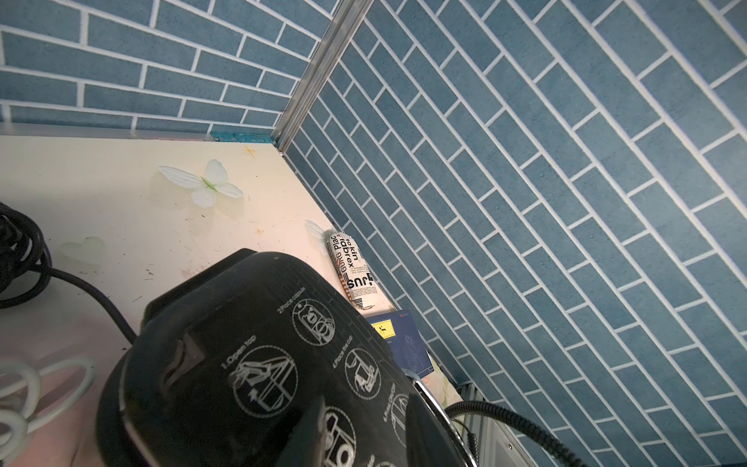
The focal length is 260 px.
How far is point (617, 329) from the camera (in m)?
0.456
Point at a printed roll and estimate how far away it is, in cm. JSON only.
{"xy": [355, 271], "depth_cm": 49.6}
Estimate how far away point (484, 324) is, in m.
0.564
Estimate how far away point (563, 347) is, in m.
0.505
